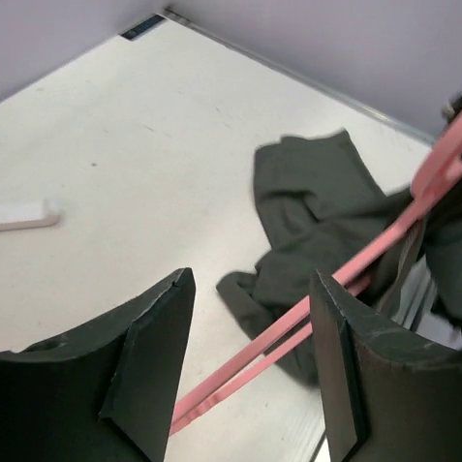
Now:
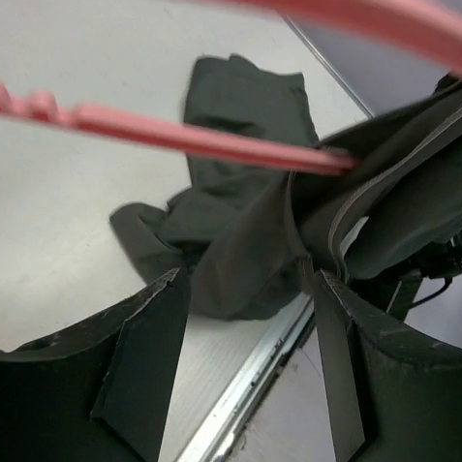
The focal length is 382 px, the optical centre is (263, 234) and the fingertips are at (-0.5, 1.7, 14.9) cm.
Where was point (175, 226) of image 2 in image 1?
[264, 284]
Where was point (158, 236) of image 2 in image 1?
[252, 296]
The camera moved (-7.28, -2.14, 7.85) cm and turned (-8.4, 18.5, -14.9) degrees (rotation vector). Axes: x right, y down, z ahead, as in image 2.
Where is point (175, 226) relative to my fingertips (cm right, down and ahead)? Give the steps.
In image 1: (264, 284)
Lens distortion: small
With the camera's turn undone = (264, 284) rotated by (8.4, -18.5, 14.9) degrees = (132, 211)
Disparity in x = 132 - 175 = -43 px
Pixels from centre = 132 - 263 = -131 px
Depth = (focal length · move right - pixels from centre · move ahead) / disparity = (382 · (-7.28) - (-131) · 7.85) / (-43) = (-2780.96 - (-1028.35)) / (-43) = -1752.61 / (-43) = 40.8 cm
Right of the camera = (x - centre x) · depth / focal length = (175 - 263) · 40.8 / 382 = -9.4 cm
Down from the camera = (y - centre y) · depth / focal length = (226 - 234) · 40.8 / 382 = -0.9 cm
Offset = (right, down, depth) - fingertips = (-9.4, -0.9, 40.8) - (-0.5, 1.7, 14.9) = (-8.9, -2.6, 25.9) cm
Between the fingers? no
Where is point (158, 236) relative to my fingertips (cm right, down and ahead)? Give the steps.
In image 1: (252, 296)
Lens distortion: small
With the camera's turn undone = (252, 296) rotated by (8.4, -18.5, 14.9) degrees = (116, 220)
Disparity in x = 116 - 158 = -42 px
Pixels from centre = 116 - 263 = -147 px
Depth = (focal length · move right - pixels from centre · move ahead) / disparity = (382 · (-7.28) - (-147) · 7.85) / (-42) = (-2780.96 - (-1153.95)) / (-42) = -1627.01 / (-42) = 38.7 cm
Right of the camera ≈ -10.8 cm
Down from the camera ≈ 0.3 cm
Offset = (right, down, depth) - fingertips = (-10.8, 0.3, 38.7) - (-0.5, 1.7, 14.9) = (-10.3, -1.4, 23.8) cm
Between the fingers? no
